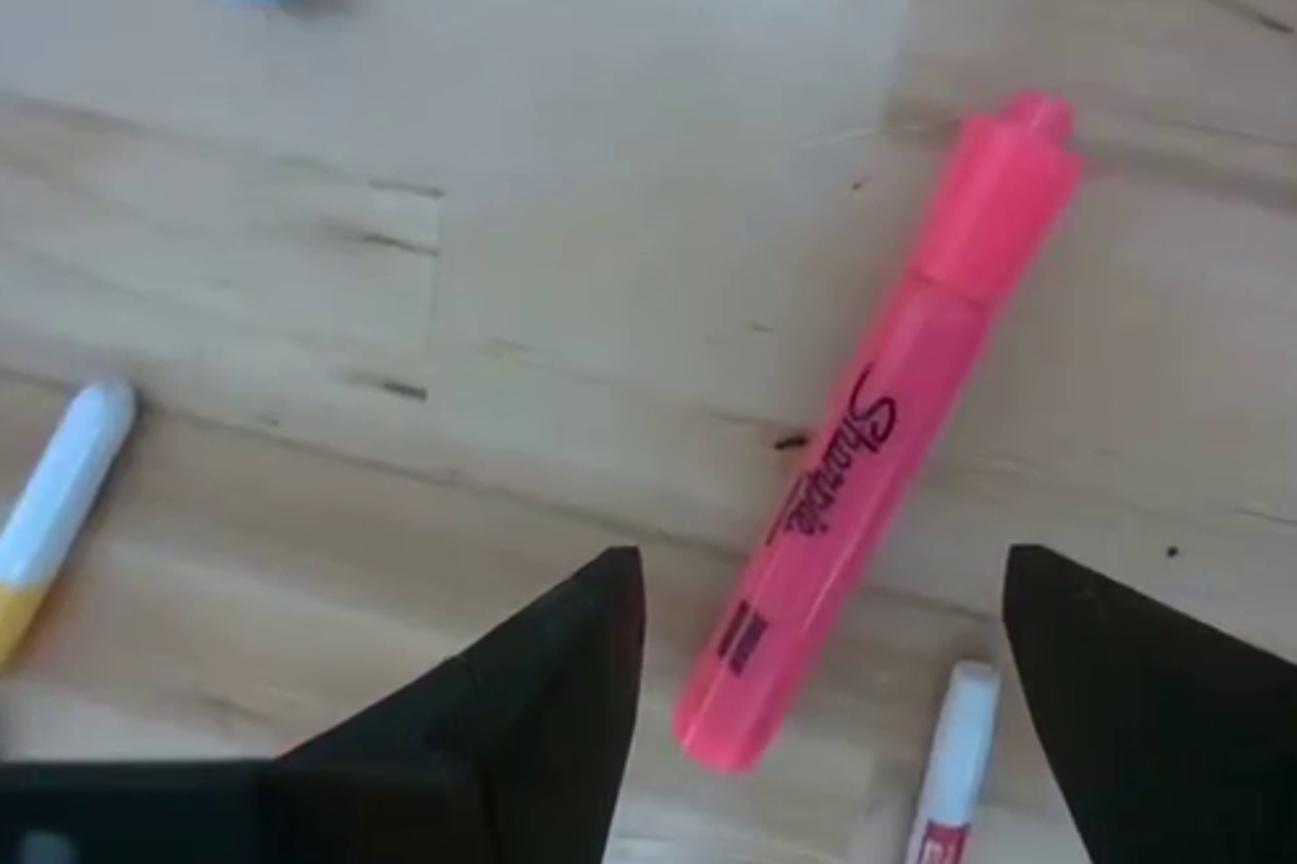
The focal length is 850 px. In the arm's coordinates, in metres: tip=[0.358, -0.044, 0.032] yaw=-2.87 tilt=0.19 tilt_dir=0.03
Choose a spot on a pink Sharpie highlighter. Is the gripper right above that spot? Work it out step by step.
Pink Sharpie highlighter: pixel (878, 437)
Where the gripper would land: (842, 492)
Gap right in the image ≈ 0.005 m
Gap up in the image ≈ 0.010 m
Image right, in the arm's axes = (cos(yaw), sin(yaw)) = (cos(-2.87), sin(-2.87)) = (-0.963, -0.268)
Image up, in the arm's axes = (-sin(yaw), cos(yaw)) = (0.268, -0.963)
Move = gap right * image right + gap up * image up = 0.005 * (-0.963, -0.268) + 0.010 * (0.268, -0.963) = (-0.002, -0.011) m
Target = tip + move = (0.358, -0.044) + (-0.002, -0.011) = (0.356, -0.055) m
Distance to move = sqrt((-0.002)^2 + (-0.011)^2) = 0.011 m
Lined up (within 0.02 m)? 0.011 < 0.02, so yes
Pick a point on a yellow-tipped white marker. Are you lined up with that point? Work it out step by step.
Yellow-tipped white marker: pixel (38, 534)
Where the gripper would land: (842, 492)
Gap right in the image ≈ -0.163 m
Gap up in the image ≈ -0.023 m
Image right, in the arm's axes = (cos(yaw), sin(yaw)) = (cos(-2.87), sin(-2.87)) = (-0.963, -0.268)
Image up, in the arm's axes = (-sin(yaw), cos(yaw)) = (0.268, -0.963)
Move = gap right * image right + gap up * image up = -0.163 * (-0.963, -0.268) + (-0.023) * (0.268, -0.963) = (0.151, 0.066) m
Target = tip + move = (0.358, -0.044) + (0.151, 0.066) = (0.509, 0.022) m
Distance to move = sqrt(0.151^2 + 0.066^2) = 0.165 m
Lined up (within 0.02 m)? 0.165 >= 0.02, so no
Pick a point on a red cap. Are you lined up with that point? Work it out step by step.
Red cap: pixel (943, 789)
Where the gripper would land: (842, 492)
Gap right in the image ≈ 0.021 m
Gap up in the image ≈ -0.060 m
Image right, in the arm's axes = (cos(yaw), sin(yaw)) = (cos(-2.87), sin(-2.87)) = (-0.963, -0.268)
Image up, in the arm's axes = (-sin(yaw), cos(yaw)) = (0.268, -0.963)
Move = gap right * image right + gap up * image up = 0.021 * (-0.963, -0.268) + (-0.060) * (0.268, -0.963) = (-0.036, 0.052) m
Target = tip + move = (0.358, -0.044) + (-0.036, 0.052) = (0.322, 0.008) m
Distance to move = sqrt((-0.036)^2 + 0.052^2) = 0.063 m
Lined up (within 0.02 m)? 0.063 >= 0.02, so no
